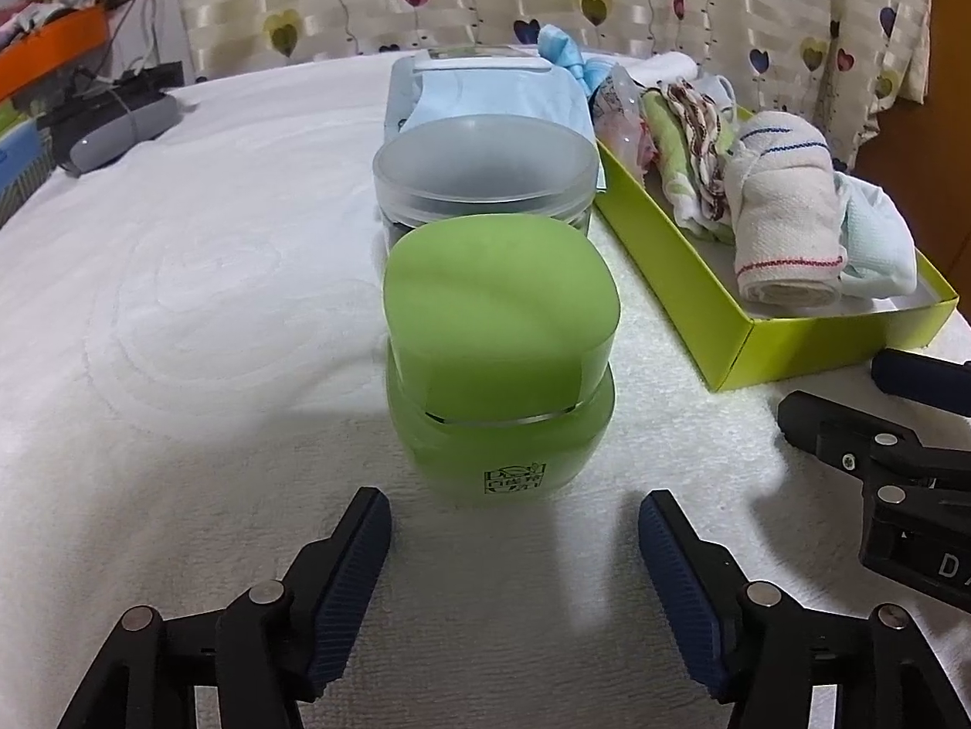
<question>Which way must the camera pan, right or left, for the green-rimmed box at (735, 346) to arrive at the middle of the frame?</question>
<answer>Right.</answer>
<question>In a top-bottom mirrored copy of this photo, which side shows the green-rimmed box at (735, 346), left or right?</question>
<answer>Right.</answer>
